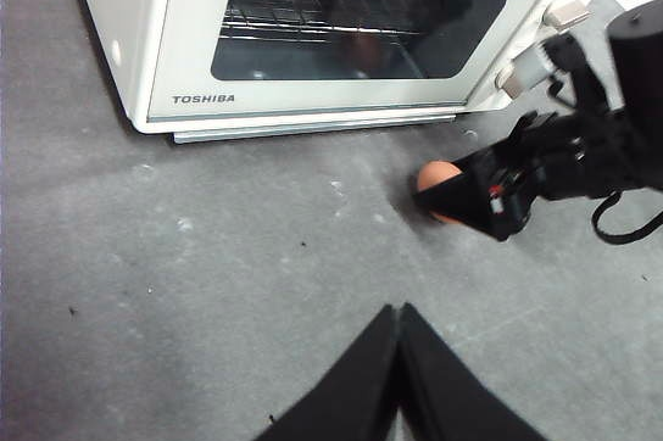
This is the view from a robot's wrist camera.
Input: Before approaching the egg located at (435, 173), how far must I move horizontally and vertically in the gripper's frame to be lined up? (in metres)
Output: 0.030 metres to the right, 0.082 metres down.
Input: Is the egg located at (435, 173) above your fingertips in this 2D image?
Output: Yes.
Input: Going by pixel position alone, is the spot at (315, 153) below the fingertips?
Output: No.
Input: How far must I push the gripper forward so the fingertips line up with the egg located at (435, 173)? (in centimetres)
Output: 33.4 centimetres.
